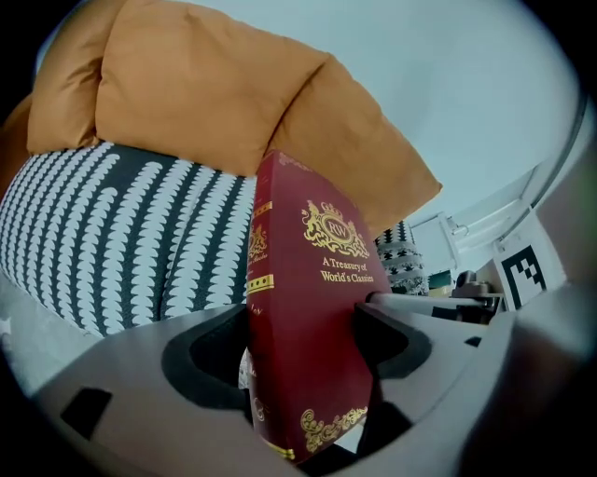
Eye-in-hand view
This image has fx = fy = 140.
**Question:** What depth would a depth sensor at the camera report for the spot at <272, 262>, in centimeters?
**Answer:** 8.1 centimeters

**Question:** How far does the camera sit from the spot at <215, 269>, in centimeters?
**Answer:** 23.4 centimeters

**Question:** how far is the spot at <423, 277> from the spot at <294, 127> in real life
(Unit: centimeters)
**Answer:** 70.2 centimeters

